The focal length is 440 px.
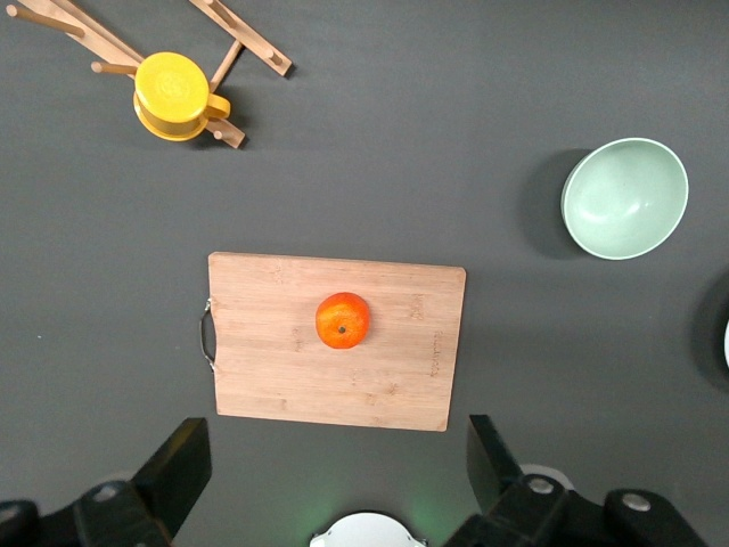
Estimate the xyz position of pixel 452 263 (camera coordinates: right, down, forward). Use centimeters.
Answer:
(10.9, -1.8, 56.7)

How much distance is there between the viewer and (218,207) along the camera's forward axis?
21.98 inches

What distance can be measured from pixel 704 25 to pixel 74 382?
3.008ft

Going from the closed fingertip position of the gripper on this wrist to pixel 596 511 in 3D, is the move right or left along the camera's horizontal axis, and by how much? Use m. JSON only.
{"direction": "right", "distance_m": 0.064}

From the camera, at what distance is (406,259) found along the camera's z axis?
0.568m

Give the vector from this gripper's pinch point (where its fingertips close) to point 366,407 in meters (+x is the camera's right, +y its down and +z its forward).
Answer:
(0.008, 0.118, 0.453)

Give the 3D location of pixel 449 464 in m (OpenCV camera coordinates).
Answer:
(0.120, 0.275, 0.651)

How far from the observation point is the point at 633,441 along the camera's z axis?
2.062 feet

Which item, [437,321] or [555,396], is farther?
[555,396]

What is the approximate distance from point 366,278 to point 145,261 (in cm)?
29.4

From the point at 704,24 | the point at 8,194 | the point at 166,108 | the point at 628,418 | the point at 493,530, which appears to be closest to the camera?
the point at 493,530

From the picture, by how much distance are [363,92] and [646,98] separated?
0.326 m

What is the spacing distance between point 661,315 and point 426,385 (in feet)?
1.057

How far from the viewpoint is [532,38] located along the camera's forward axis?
49.2 cm

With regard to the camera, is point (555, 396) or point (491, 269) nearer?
point (491, 269)

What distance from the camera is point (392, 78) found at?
0.509m

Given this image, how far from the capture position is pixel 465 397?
0.619 metres

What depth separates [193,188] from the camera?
1.815 feet

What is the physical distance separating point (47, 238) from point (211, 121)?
0.946ft

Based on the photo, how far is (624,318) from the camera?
57.8cm

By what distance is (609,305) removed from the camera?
0.575 metres

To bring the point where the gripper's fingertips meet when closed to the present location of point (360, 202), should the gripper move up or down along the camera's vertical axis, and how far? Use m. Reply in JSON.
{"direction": "up", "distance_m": 0.157}

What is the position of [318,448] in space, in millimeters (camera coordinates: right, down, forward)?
(-73, 252, 651)

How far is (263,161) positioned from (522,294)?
1.212 feet

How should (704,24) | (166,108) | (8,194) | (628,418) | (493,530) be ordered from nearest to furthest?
(493,530) → (166,108) → (704,24) → (8,194) → (628,418)

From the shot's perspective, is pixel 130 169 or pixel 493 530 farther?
pixel 130 169

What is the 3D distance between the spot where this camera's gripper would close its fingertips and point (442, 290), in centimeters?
41.5
